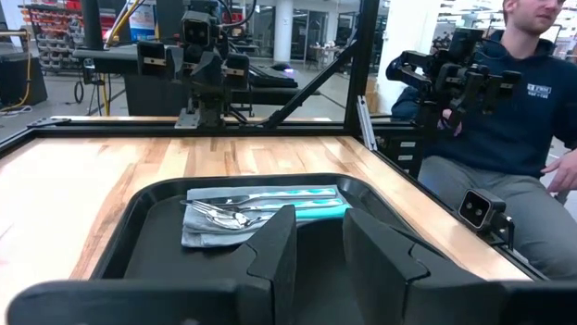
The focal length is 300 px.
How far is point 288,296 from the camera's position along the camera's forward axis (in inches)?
3.23

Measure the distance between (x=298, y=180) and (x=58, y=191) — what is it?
36.3 cm

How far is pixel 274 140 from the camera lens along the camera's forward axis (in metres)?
0.720

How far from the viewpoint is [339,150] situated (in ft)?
2.270

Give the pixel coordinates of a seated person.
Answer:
[513, 117]

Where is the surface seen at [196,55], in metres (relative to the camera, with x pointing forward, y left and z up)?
(0.517, 0.157, 0.184)

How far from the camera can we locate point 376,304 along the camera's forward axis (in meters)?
0.075

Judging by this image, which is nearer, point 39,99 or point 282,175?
point 282,175

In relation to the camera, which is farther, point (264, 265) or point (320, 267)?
point (320, 267)

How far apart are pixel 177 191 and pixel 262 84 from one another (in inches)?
26.10

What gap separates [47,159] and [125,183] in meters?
0.184

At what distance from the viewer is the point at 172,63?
52.2 centimetres

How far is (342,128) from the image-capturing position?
2.585ft

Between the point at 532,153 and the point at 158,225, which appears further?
the point at 532,153

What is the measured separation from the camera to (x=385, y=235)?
79mm

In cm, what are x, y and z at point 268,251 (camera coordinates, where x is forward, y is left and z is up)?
(7.0, 0.5, -2.1)

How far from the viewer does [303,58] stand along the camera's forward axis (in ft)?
15.041

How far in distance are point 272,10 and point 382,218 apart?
4.569m
